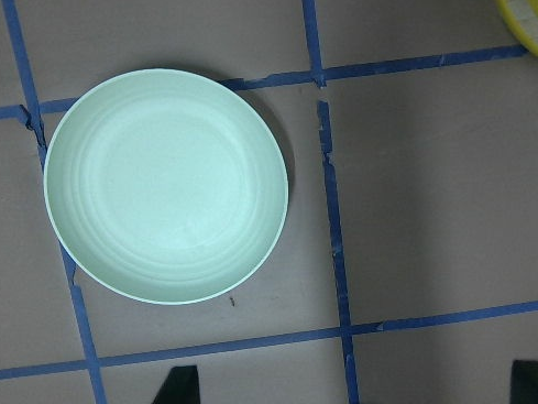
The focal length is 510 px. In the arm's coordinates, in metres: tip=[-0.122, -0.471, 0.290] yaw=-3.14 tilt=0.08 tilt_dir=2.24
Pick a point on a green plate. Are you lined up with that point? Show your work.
Green plate: at (166, 173)
Going straight down, the gripper lands at: (310, 199)
Gap right in the image ≈ -0.124 m
Gap up in the image ≈ 0.028 m
Image right, in the arm's axes = (cos(yaw), sin(yaw)) = (cos(-3.14), sin(-3.14)) = (-1.000, -0.002)
Image up, in the arm's axes = (-sin(yaw), cos(yaw)) = (0.002, -1.000)
Move = gap right · image right + gap up · image up = -0.124 · (-1.000, -0.002) + 0.028 · (0.002, -1.000) = (0.124, -0.028) m
Target = tip + move = (-0.122, -0.471) + (0.124, -0.028) = (0.002, -0.499) m
Length of the move = √(0.124² + (-0.028)²) = 0.127 m
Lined up (within 0.02 m)? 0.127 ≥ 0.02, so no
